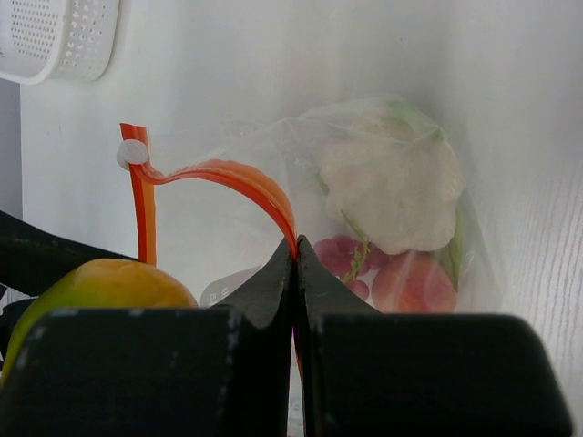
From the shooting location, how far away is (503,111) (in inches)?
11.24

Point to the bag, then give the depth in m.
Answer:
(392,182), 0.303 m

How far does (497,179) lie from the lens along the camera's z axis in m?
0.292

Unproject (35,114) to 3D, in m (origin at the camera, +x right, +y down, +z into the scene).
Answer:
(-0.462, -0.188, 0.624)

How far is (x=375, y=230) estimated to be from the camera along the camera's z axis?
1.000ft

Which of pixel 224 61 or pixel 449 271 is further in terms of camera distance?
pixel 224 61

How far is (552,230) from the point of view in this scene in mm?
277

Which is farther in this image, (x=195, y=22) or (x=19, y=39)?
(x=19, y=39)

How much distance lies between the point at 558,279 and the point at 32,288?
35.6 cm

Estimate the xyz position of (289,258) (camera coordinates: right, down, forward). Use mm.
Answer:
(-2, 13, 127)

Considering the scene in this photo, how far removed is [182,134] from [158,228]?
13.6 cm

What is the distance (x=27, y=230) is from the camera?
155 mm

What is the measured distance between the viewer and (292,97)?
1.233ft

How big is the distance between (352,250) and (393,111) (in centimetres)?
13.1

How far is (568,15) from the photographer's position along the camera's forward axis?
261 mm

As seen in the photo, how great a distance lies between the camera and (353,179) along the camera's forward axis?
0.306m

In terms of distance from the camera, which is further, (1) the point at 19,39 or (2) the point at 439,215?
(1) the point at 19,39

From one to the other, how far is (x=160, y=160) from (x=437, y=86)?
0.335 m
